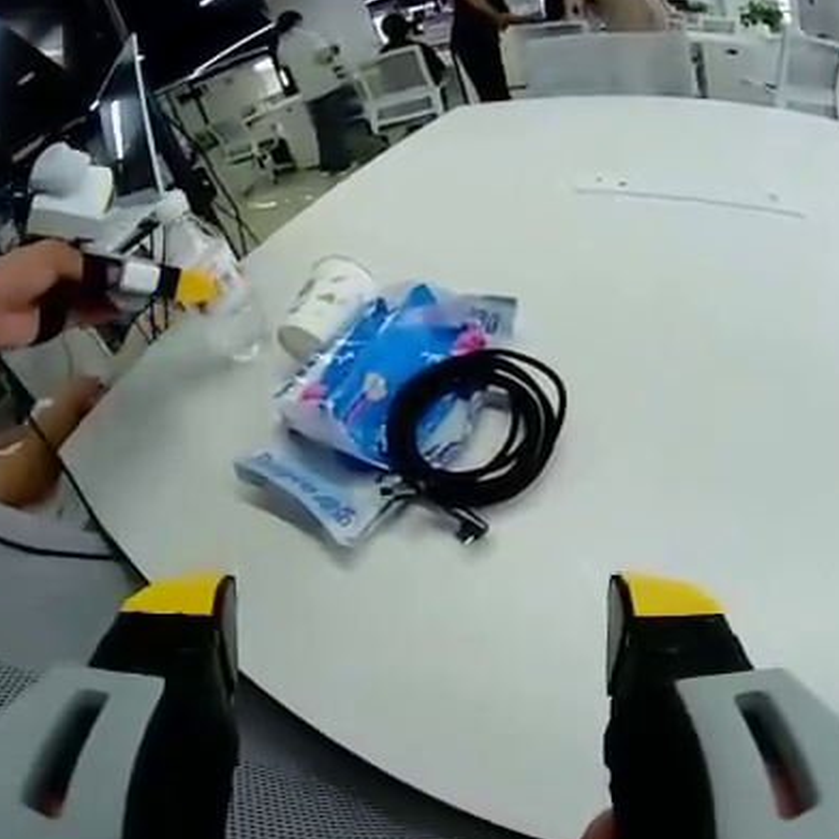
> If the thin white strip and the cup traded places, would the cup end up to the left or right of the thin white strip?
right
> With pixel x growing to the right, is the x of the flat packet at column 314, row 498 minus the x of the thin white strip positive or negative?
negative
